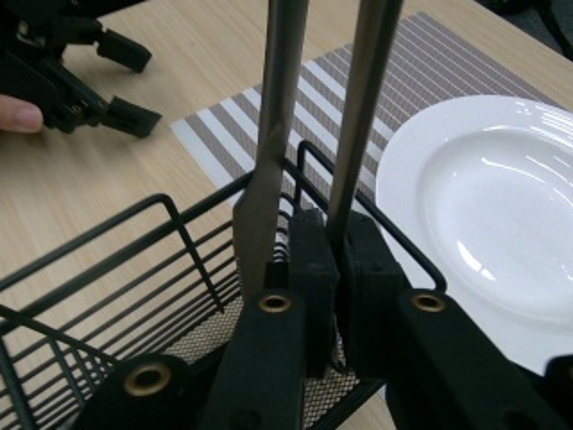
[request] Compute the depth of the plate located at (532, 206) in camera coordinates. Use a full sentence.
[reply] The plate located at (532, 206) appears at a camera distance of 281 mm.
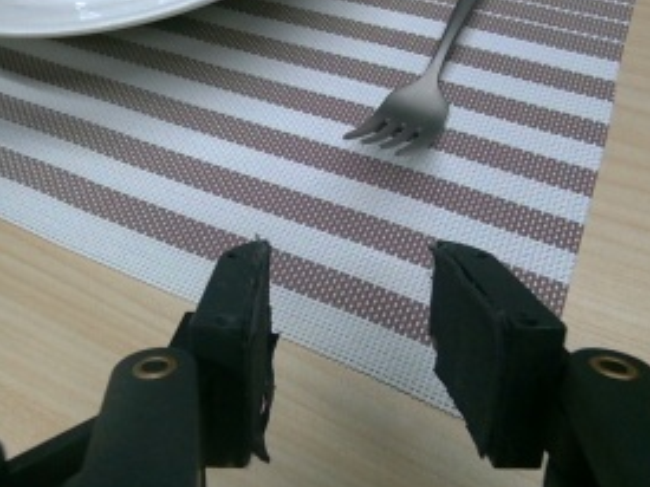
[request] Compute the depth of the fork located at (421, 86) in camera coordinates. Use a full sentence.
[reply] The fork located at (421, 86) appears at a camera distance of 191 mm.
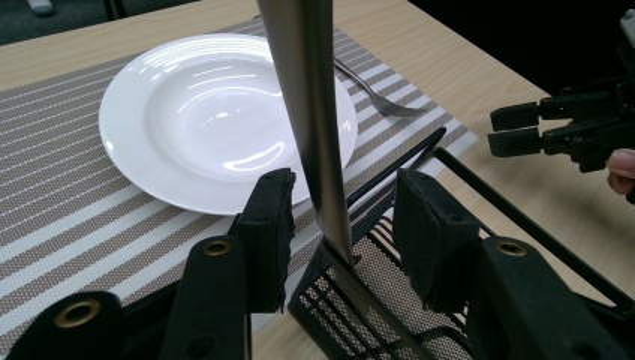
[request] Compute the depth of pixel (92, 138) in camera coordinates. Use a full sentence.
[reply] Pixel (92, 138) appears at a camera distance of 274 mm.
